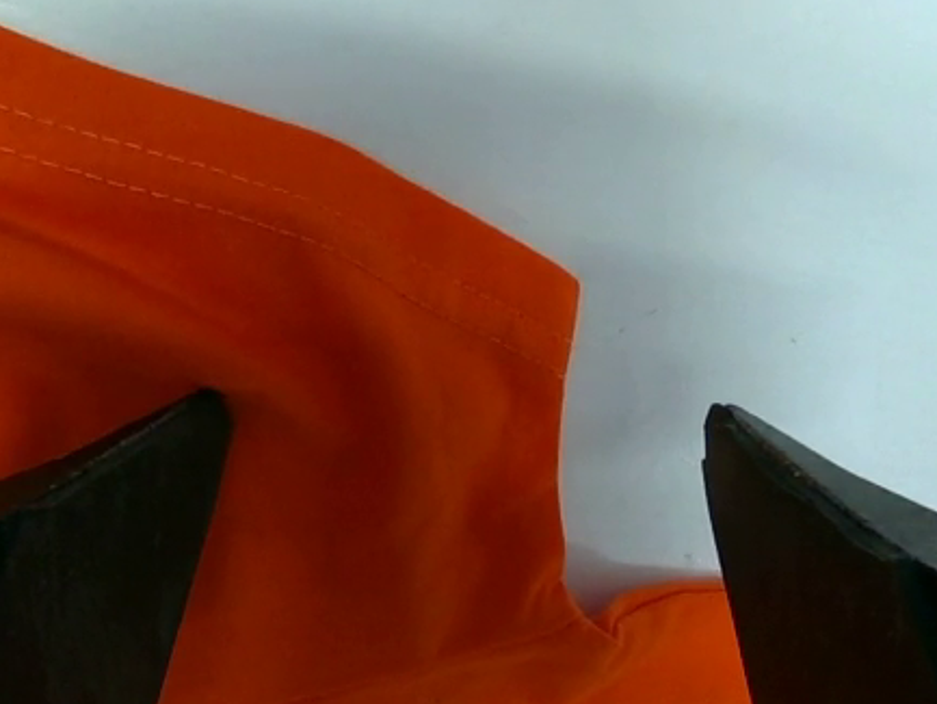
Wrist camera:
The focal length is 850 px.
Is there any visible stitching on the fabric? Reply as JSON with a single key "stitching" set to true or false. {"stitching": true}
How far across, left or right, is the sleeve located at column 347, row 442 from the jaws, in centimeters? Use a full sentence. The left-right offset of the sleeve located at column 347, row 442 with respect to the end effector is 2.2 centimetres to the left.
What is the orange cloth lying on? The orange cloth is lying on a pale, whitish surface.
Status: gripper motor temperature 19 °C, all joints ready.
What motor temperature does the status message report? 19 °C
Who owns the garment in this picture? The photo can't show who owns it.
